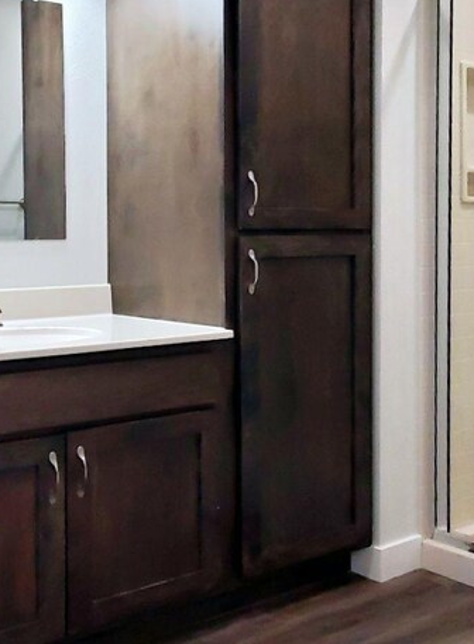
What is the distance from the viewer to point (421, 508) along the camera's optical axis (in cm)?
291

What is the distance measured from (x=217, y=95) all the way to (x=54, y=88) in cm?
55

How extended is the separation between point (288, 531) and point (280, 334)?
57 cm

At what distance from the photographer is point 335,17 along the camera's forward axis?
258 centimetres

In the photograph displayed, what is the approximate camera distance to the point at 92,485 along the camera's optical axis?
2.12 m

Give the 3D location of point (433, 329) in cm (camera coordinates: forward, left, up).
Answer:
(292, -63, -2)

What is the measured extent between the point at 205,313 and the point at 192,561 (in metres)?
0.66

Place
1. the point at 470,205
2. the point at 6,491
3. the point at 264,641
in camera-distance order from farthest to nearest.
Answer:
the point at 470,205, the point at 264,641, the point at 6,491

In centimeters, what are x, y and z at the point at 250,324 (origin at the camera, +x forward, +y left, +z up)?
(245, -4, -1)

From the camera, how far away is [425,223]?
2.88 metres

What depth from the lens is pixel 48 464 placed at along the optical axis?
6.67ft

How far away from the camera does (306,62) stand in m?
2.52

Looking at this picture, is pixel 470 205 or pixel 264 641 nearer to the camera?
pixel 264 641

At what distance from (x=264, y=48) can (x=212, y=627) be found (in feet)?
5.19

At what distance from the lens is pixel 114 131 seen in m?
2.69

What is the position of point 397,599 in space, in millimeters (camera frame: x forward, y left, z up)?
(2647, -463, -806)

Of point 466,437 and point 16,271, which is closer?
point 16,271

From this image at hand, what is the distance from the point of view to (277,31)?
2.44 m

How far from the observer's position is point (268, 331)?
2.50 meters

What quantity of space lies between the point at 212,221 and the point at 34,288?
1.92 feet

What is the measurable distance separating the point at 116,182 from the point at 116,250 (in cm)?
21

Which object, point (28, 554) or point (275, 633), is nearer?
point (28, 554)

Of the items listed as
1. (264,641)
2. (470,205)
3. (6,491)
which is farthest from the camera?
(470,205)
